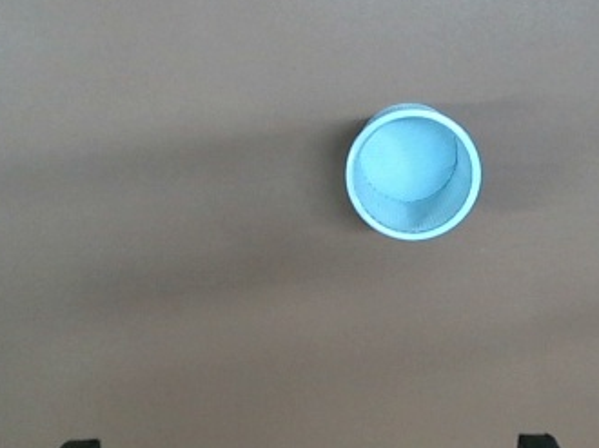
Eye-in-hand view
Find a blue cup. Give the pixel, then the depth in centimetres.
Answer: (x=412, y=173), 55.8 centimetres
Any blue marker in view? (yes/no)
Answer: No.
